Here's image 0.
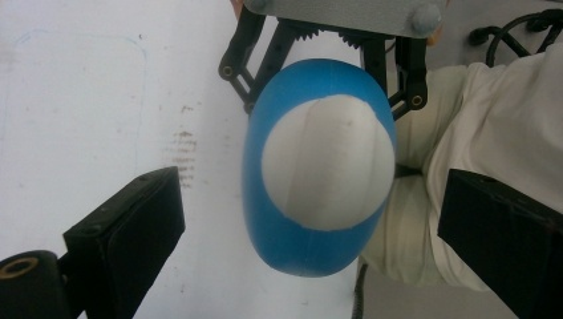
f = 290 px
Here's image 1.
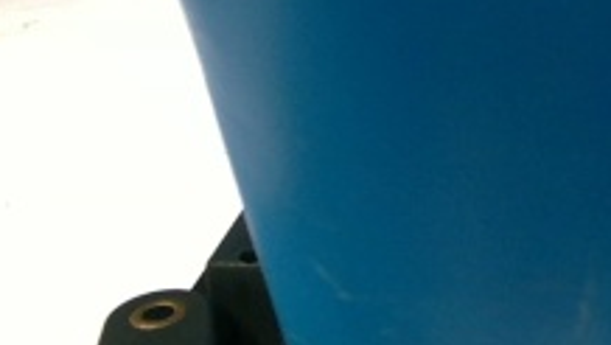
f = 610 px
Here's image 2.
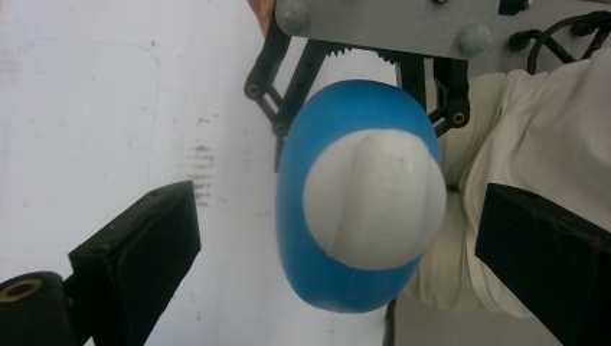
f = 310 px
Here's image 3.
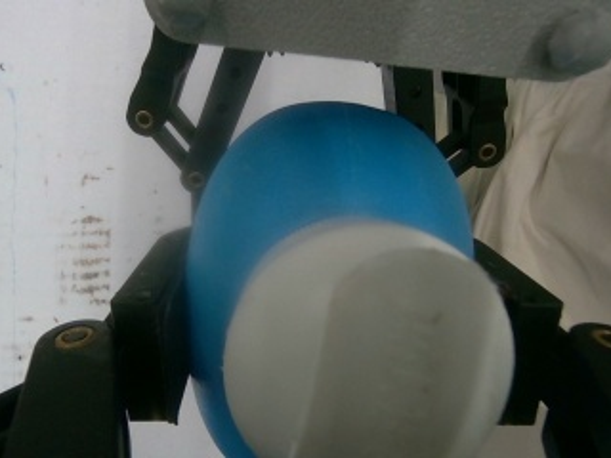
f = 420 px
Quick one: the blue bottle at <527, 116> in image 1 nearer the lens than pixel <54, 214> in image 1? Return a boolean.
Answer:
True
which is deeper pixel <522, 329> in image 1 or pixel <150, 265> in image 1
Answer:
Pixel <150, 265> in image 1
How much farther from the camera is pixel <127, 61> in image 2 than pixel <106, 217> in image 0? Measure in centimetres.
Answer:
31.4 cm
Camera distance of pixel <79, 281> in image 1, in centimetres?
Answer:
21.5 cm
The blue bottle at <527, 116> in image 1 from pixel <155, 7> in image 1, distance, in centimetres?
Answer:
34.2 cm
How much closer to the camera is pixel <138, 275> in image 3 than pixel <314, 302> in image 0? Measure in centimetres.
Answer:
29.5 cm
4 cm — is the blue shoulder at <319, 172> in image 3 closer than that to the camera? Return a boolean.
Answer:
False
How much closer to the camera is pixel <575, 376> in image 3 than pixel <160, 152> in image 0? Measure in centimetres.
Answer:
30.9 cm
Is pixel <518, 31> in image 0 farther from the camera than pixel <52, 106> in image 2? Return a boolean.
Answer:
True
